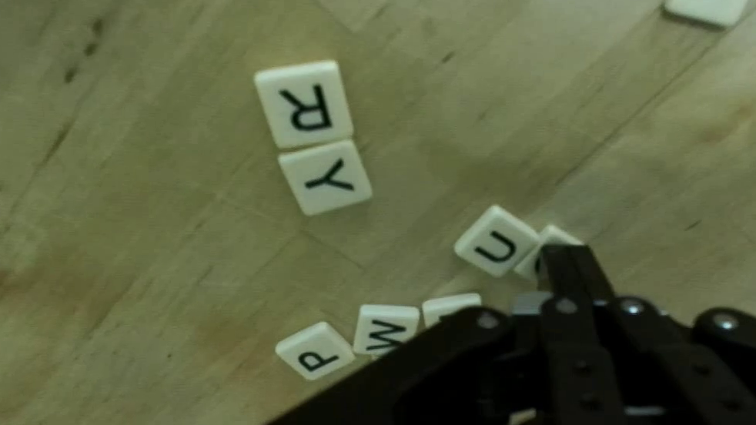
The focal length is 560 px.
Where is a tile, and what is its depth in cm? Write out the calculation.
Position in the image: (300, 90)
Edge pixels: (264, 112), (345, 95)
Size in pixels = √((345 - 264)² + (112 - 95)²) = 83 px
Physical size ≈ 1.9 cm
Distance = focal length × physical size / size in pixels = 560 × 1.9 / 83 = 12.8 cm
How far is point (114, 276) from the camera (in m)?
0.155
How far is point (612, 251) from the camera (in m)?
0.180
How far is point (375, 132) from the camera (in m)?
0.142
